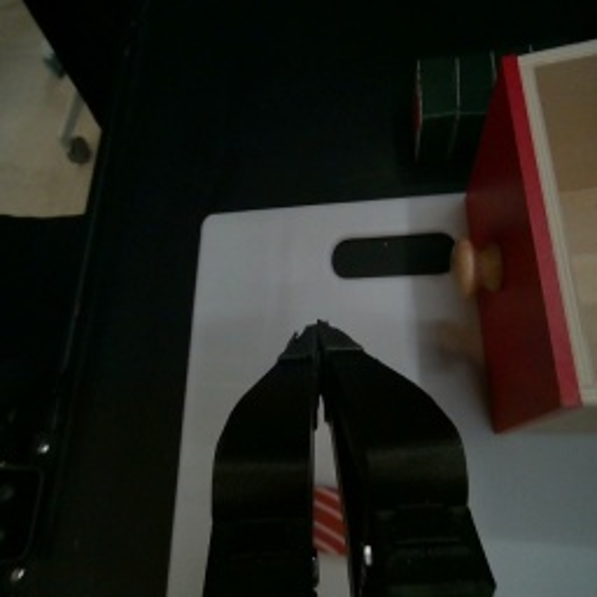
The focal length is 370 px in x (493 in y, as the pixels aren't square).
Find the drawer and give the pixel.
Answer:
(532, 246)

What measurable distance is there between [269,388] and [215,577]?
0.037 meters

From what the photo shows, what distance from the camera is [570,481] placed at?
204 mm

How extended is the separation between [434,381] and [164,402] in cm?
18.4

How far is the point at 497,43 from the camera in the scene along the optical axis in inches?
11.38

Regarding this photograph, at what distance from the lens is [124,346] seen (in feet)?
0.920

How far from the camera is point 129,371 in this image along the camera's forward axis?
27.3 cm

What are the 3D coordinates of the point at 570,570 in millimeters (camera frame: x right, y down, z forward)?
(144, 109, 194)

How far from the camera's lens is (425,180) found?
0.877ft

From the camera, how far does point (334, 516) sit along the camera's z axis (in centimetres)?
20.6

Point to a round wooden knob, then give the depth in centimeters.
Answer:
(479, 267), 18.6 centimeters

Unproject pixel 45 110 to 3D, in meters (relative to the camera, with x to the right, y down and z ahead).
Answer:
(-1.276, -0.698, 1.813)

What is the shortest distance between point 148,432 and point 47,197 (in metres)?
1.789

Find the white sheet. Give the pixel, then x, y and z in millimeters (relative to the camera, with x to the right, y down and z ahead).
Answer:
[257,350], at (-30, 29, 258)

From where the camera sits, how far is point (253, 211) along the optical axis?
292mm

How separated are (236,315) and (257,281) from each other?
25 mm

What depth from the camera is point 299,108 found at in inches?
12.32

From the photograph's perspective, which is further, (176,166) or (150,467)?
(176,166)

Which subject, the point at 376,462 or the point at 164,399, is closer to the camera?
the point at 376,462
